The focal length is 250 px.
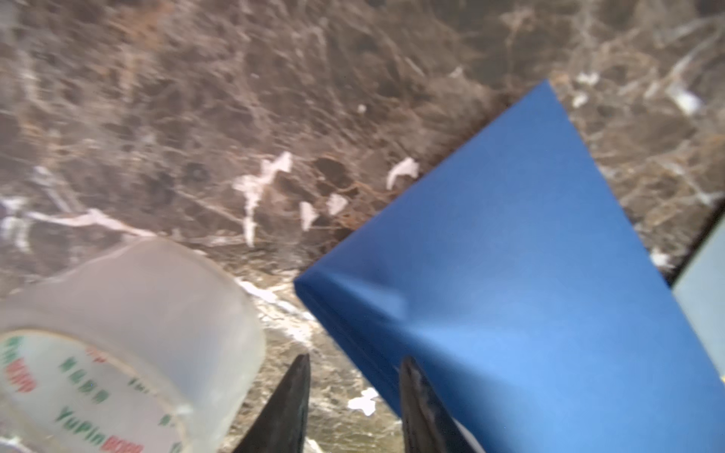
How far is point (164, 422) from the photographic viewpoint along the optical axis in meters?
0.128

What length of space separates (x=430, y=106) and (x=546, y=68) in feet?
0.110

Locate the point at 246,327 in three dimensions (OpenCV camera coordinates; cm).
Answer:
(-5.0, 4.4, 11.8)

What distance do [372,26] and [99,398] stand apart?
0.201 metres

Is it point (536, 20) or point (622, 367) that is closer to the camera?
point (536, 20)

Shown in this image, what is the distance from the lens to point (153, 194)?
10.8 centimetres

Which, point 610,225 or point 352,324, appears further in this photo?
point 352,324

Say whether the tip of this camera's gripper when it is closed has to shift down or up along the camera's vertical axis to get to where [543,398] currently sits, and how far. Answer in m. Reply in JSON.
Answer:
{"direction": "down", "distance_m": 0.021}

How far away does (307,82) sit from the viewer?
0.275 feet

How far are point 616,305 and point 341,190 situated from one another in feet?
0.357

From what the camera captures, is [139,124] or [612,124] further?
[139,124]

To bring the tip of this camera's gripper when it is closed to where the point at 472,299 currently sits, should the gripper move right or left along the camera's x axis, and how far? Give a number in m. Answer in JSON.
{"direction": "right", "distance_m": 0.047}

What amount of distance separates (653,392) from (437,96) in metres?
0.139

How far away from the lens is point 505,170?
0.274 ft

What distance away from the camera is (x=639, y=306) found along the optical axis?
0.091 meters

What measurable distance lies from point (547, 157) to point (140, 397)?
8.44 inches

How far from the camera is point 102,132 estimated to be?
101 mm

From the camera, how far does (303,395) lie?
80mm

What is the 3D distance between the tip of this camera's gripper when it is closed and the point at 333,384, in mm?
52

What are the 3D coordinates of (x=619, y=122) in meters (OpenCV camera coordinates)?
(0.080, -0.029, 0.076)

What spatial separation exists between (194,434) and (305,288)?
0.199 feet

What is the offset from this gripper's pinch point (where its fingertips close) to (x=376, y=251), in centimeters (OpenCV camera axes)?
(0.9, -4.1, 0.6)

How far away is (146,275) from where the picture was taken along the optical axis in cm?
10.0

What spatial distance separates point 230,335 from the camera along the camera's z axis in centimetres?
11.0

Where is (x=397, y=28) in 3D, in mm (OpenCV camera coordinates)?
(13, -55, 75)
